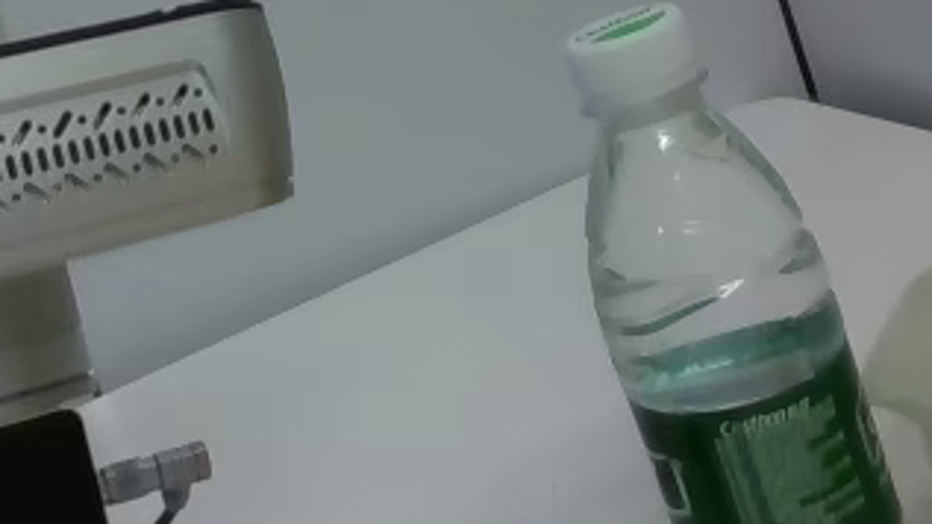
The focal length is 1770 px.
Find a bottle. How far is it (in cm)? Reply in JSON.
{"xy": [742, 390], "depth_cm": 44.4}
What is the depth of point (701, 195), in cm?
44.7
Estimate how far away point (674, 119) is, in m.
0.45
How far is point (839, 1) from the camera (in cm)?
86.2
